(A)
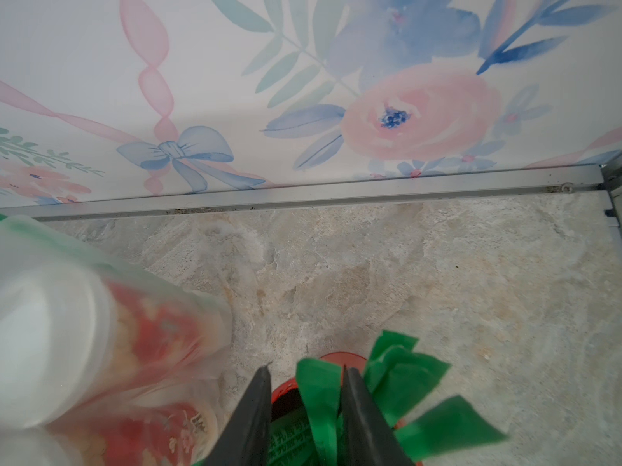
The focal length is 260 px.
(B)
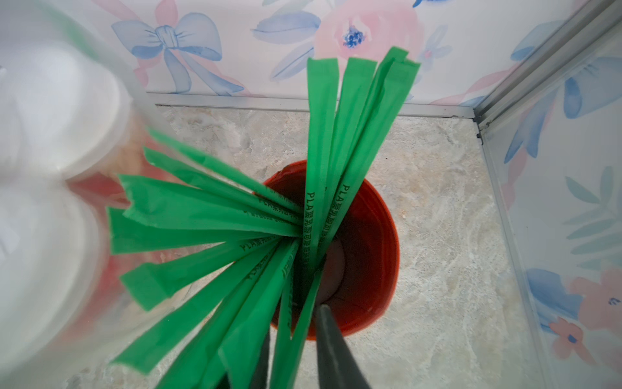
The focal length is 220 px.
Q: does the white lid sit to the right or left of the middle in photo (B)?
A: left
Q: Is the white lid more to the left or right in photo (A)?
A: left
